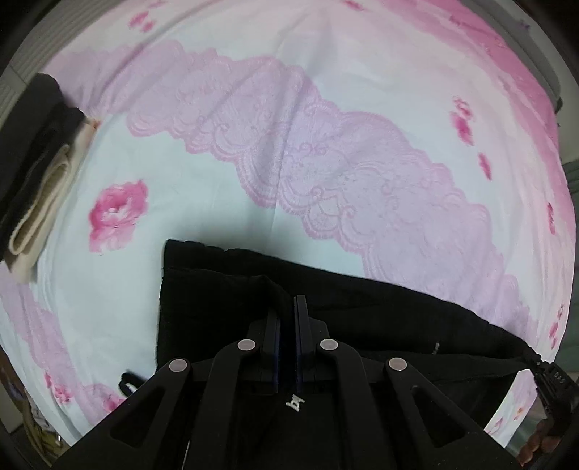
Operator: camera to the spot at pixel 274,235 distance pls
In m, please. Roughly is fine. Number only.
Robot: 0.16
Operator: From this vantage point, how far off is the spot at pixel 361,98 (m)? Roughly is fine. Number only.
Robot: 0.17
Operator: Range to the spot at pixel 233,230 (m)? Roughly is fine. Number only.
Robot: 0.16
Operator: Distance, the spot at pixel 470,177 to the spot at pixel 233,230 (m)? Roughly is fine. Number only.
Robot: 0.24
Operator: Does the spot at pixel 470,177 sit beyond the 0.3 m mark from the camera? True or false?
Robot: false
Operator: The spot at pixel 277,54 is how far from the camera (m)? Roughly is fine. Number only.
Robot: 0.17
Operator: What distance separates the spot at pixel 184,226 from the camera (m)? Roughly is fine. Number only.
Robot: 0.16
